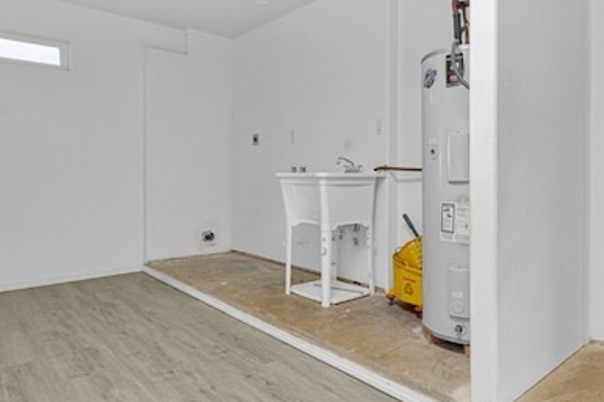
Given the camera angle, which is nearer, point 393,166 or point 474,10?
point 474,10

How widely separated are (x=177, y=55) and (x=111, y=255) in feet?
6.90

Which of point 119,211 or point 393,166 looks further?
point 119,211

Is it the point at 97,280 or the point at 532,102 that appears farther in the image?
the point at 97,280

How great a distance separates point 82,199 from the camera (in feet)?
14.6

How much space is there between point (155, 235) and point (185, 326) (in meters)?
1.92

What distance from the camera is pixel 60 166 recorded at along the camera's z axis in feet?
14.3

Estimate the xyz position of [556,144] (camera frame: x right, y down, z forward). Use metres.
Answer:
(1.16, -0.26, 1.83)

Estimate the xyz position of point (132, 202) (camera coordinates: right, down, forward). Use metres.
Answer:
(-1.60, 0.00, 4.69)

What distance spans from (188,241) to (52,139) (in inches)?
60.5

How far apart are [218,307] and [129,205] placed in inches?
71.0

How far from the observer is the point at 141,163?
4.70 meters

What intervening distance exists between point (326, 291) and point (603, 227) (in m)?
1.73

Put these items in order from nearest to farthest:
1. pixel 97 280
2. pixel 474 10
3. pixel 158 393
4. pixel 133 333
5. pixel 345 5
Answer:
pixel 474 10
pixel 158 393
pixel 133 333
pixel 345 5
pixel 97 280

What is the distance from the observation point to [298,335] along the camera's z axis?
2569 millimetres

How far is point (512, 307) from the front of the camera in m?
1.61

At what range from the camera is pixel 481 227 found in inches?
62.1

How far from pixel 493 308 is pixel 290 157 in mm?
2971

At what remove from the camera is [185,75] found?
4898 mm

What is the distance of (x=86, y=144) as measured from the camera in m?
4.46

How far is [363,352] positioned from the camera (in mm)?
2182

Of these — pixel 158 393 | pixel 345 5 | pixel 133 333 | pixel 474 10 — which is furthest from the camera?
pixel 345 5

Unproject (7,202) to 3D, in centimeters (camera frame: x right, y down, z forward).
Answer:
(-237, 0, 415)
